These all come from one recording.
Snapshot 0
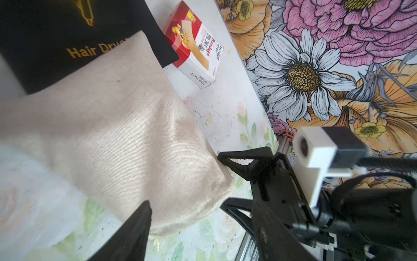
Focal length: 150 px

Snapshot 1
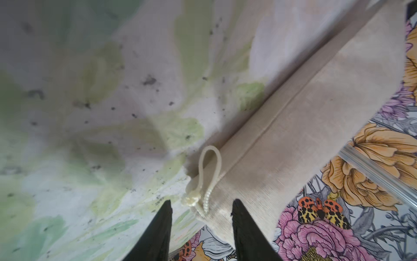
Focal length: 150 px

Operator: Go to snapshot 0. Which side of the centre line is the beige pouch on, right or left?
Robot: Left
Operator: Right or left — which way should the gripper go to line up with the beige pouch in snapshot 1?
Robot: Right
